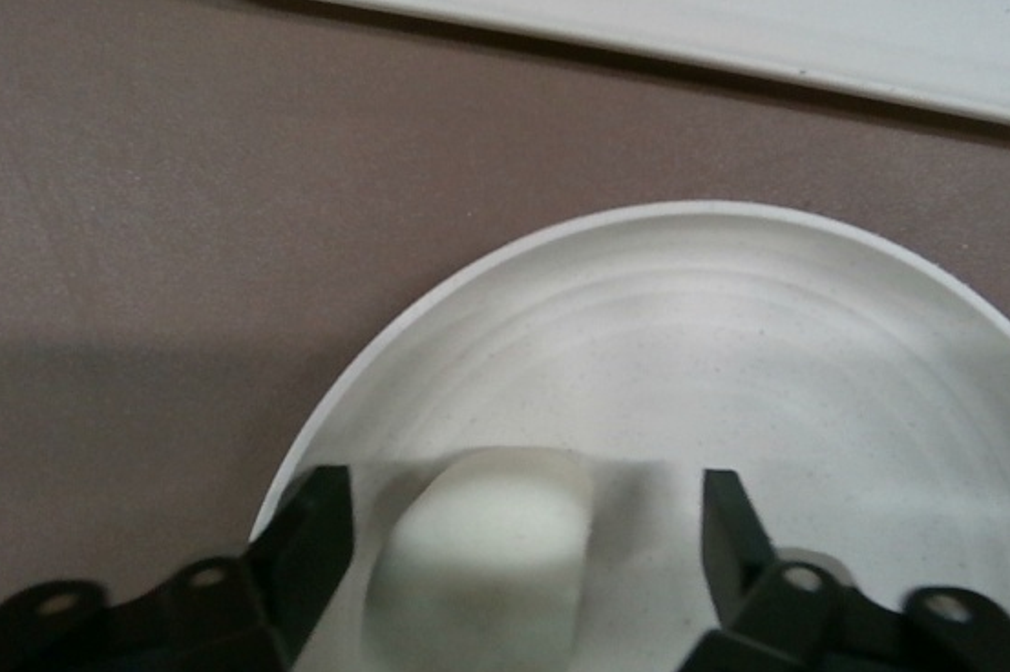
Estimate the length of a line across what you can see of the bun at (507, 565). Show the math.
Real span ≈ 4.2 cm
Edges: (375, 565), (587, 565)
Span in pixels = 587 - 375 = 212 px
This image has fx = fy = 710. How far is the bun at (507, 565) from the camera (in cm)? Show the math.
Depth = focal length · real span / span in pixels = 710 · 4.2 / 212 = 14.1 cm
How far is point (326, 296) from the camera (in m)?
0.17
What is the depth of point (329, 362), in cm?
16.8
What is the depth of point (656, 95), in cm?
17.7
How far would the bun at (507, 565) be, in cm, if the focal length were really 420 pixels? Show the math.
Depth = focal length · real span / span in pixels = 420 · 4.2 / 212 = 8.3 cm
